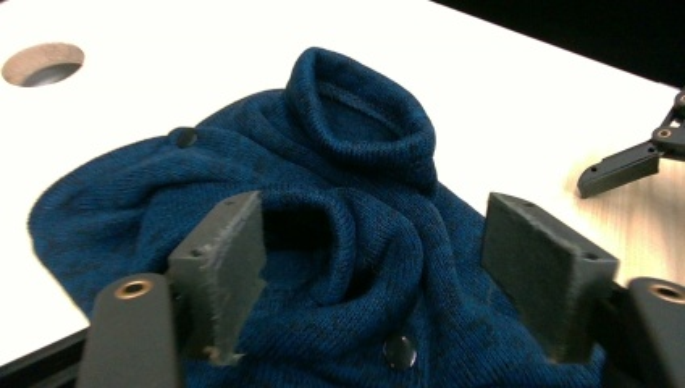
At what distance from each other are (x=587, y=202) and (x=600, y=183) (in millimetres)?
18

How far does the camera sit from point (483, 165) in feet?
0.75

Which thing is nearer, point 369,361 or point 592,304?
point 592,304

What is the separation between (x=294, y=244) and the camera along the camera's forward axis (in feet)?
0.44

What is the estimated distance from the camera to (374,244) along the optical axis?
0.411ft

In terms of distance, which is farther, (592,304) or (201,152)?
(201,152)

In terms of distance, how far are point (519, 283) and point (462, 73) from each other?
9.22 inches

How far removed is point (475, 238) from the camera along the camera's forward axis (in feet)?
0.54

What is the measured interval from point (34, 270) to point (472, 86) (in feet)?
0.96

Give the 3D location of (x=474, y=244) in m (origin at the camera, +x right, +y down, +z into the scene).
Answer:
(0.061, 0.023, 0.161)

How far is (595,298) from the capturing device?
0.219 feet

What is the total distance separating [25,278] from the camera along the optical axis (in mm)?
160

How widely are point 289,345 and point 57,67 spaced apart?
11.17 inches

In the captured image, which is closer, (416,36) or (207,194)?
(207,194)

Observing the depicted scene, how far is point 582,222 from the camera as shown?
0.21 metres

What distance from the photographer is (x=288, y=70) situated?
0.26 metres

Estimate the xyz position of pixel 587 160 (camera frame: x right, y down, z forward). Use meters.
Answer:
(0.168, -0.023, 0.240)
